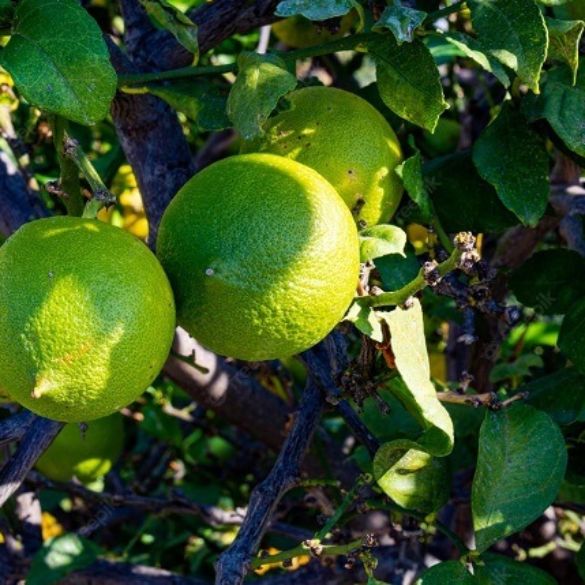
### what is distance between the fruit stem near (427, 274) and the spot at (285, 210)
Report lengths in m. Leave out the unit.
0.055

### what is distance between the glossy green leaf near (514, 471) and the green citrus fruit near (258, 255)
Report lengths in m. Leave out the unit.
0.142

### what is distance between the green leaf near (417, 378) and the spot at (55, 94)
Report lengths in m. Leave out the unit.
0.161

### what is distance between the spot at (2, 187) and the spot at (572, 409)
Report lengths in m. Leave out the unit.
0.304

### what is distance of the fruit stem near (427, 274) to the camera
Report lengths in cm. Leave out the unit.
53.1

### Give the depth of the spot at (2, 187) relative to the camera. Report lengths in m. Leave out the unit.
0.764

